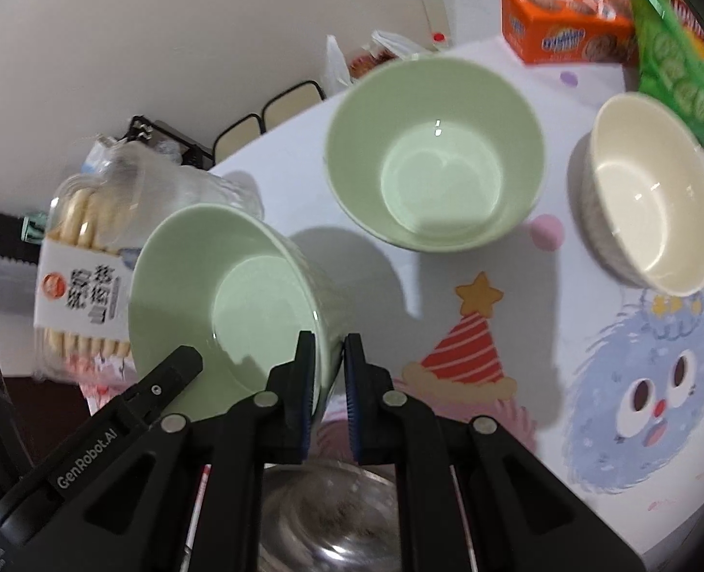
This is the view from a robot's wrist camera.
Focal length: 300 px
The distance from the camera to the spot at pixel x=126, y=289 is 0.219 metres.
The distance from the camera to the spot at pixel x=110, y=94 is 0.486 metres.
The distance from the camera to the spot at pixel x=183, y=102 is 0.659 metres.
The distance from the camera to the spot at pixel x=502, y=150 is 0.155 metres.
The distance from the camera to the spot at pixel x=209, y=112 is 0.751 metres.
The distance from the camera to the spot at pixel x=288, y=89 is 0.785 metres.
